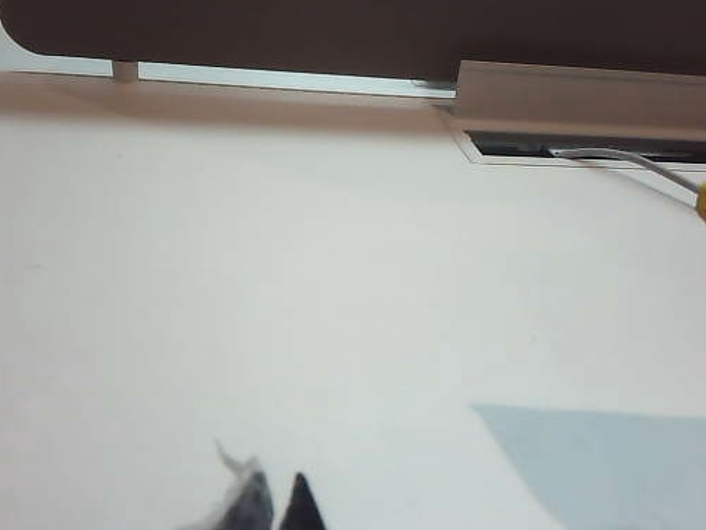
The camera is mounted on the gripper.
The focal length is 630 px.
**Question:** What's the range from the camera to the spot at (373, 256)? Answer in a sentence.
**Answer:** I'd say 40.3 cm.

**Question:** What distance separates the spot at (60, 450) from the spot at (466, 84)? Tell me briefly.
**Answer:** ~48.7 cm

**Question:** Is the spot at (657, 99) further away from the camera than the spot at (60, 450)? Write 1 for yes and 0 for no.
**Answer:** 1

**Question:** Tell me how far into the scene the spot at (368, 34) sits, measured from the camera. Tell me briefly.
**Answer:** 59.4 cm, roughly.

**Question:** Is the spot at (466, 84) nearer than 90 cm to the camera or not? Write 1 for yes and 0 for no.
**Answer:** 1

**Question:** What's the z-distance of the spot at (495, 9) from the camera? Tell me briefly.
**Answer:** Looks like 60.0 cm.

